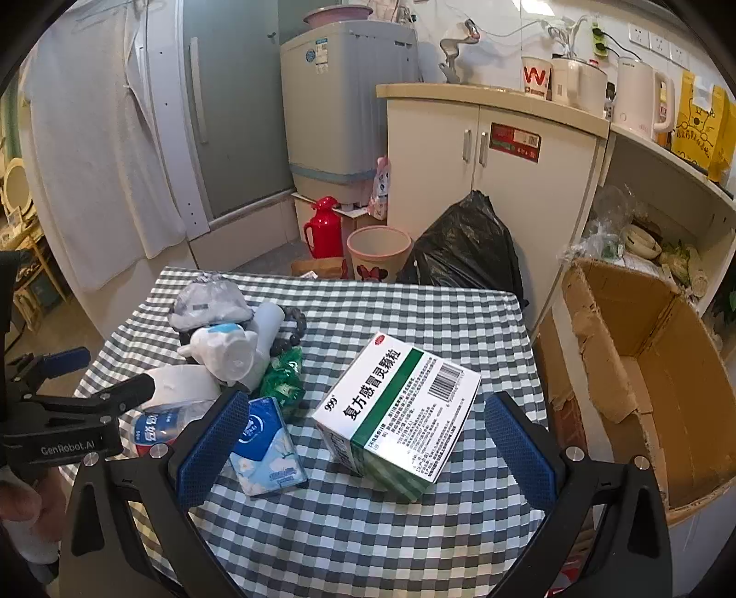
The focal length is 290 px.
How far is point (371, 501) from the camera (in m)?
0.18
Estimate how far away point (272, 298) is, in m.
0.37
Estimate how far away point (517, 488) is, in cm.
17.2
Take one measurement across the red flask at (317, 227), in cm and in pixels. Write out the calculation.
Actual size: about 15.0 cm
Opposite edges: (303, 229), (341, 225)
Size in pixels = sqrt((341 - 303)^2 + (229 - 225)^2) = 38 px
